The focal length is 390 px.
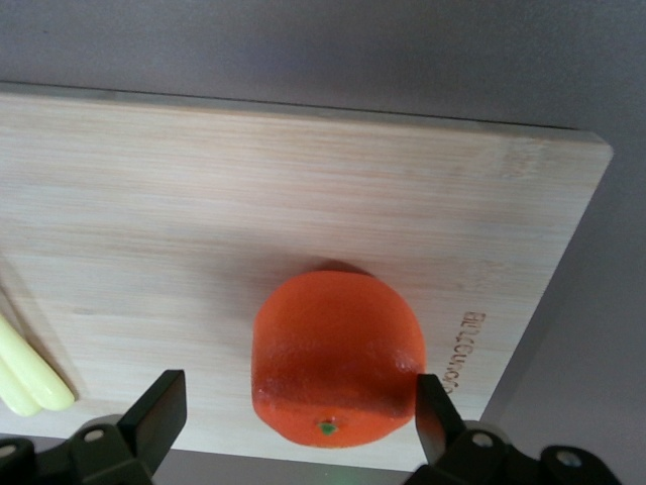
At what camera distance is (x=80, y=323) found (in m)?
0.21

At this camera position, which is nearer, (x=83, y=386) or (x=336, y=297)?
(x=336, y=297)

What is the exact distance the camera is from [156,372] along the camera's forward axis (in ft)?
0.74

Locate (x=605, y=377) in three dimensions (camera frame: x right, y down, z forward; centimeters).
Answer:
(16.4, 7.6, 22.7)

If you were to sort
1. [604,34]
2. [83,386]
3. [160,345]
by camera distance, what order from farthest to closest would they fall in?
[83,386], [160,345], [604,34]

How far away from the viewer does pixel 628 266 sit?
0.18 m

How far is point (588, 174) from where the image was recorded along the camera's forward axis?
0.473 feet

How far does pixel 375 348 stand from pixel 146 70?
13.3 centimetres

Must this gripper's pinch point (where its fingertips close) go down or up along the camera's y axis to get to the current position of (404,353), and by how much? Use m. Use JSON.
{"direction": "up", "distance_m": 0.023}

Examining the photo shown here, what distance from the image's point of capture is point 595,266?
7.24 inches

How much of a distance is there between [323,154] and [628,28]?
0.362 ft

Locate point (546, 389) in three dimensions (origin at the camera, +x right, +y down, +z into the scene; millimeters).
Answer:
(134, 87, 236)

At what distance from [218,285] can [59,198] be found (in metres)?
0.08

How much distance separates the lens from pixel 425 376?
0.14m

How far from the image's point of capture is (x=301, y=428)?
0.14 meters

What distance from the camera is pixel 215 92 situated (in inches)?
5.84

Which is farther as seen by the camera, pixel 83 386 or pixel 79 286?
pixel 83 386

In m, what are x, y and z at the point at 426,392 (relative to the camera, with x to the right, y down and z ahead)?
(0.035, 0.051, 0.135)

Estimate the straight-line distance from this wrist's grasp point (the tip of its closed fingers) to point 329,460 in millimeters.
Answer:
139

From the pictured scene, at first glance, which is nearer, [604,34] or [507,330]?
[604,34]

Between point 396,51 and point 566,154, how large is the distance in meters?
0.07

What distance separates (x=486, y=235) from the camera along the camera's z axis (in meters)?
0.16

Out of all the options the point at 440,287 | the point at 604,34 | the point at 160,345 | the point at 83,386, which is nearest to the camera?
the point at 604,34

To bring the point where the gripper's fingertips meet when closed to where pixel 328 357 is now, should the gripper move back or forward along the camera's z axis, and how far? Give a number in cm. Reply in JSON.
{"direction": "back", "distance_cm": 2.7}

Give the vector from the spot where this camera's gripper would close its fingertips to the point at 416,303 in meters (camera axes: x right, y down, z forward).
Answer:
(0.053, -0.035, 0.021)

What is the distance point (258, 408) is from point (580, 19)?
0.18 m

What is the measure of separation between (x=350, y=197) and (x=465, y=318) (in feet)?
0.28
